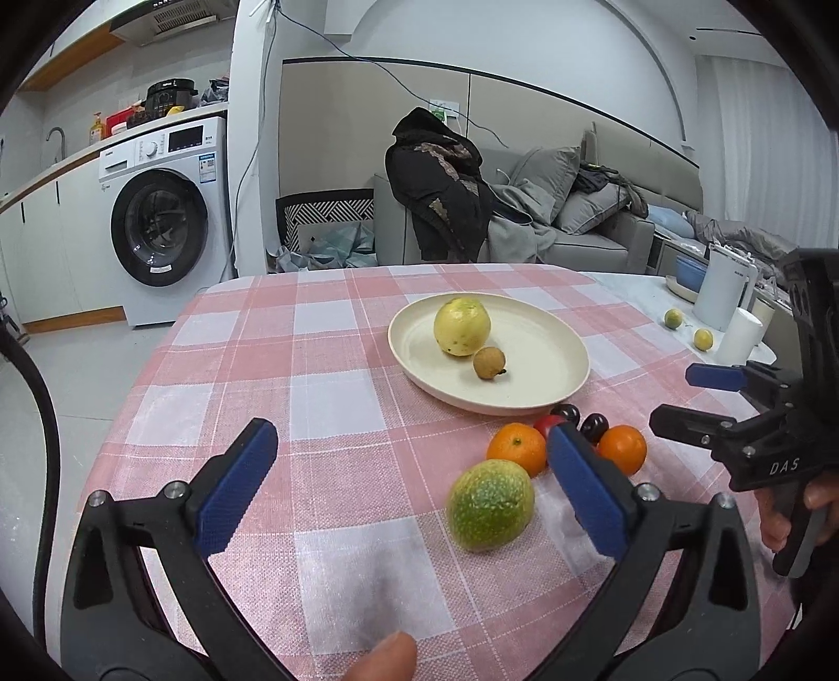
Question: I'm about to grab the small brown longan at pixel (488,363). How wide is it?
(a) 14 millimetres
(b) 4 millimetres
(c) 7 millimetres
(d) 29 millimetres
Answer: d

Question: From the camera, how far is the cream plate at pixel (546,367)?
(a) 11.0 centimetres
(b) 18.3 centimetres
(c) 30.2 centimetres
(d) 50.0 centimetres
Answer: c

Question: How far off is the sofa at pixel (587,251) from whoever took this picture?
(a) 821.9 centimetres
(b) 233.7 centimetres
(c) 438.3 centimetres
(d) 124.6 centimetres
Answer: d

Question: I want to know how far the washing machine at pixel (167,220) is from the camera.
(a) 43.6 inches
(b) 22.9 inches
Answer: a

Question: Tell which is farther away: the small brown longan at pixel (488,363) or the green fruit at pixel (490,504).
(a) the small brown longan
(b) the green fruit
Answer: a

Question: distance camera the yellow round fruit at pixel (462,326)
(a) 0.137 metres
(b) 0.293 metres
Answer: b

